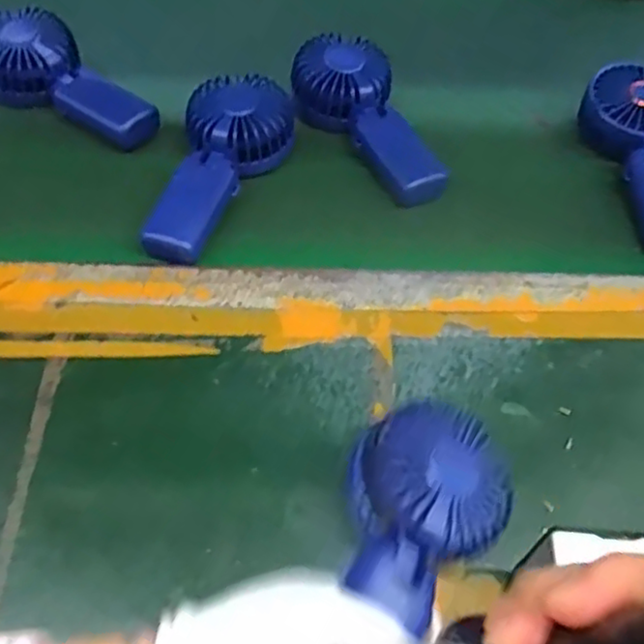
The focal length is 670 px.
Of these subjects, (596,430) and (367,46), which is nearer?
(596,430)

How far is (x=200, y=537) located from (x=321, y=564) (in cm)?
7.1

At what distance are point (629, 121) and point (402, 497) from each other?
0.39m

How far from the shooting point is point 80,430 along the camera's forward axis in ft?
1.36

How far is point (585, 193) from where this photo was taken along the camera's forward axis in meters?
0.54

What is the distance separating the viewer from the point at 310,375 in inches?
17.38

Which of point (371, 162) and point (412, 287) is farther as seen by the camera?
point (371, 162)

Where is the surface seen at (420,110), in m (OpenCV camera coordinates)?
(0.089, -0.191, 0.606)

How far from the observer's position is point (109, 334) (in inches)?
17.77

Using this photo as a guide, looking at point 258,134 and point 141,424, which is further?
point 258,134

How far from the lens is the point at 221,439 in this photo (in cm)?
41.6

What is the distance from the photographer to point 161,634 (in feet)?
0.90

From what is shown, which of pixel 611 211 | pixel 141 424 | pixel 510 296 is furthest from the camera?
pixel 611 211

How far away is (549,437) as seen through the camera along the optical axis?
0.42 meters

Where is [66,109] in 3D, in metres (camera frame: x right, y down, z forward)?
(-0.219, -0.182, 0.575)

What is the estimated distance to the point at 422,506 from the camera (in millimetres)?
336

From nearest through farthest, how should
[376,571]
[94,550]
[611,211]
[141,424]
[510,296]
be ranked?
1. [376,571]
2. [94,550]
3. [141,424]
4. [510,296]
5. [611,211]

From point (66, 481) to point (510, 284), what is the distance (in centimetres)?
32.5

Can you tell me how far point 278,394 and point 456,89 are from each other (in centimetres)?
36.0

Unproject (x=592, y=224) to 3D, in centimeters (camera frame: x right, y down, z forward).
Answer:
(21.4, -7.7, 53.1)

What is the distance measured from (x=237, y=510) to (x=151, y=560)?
0.06 meters

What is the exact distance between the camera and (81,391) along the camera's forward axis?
430 millimetres

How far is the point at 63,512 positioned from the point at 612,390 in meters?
0.35
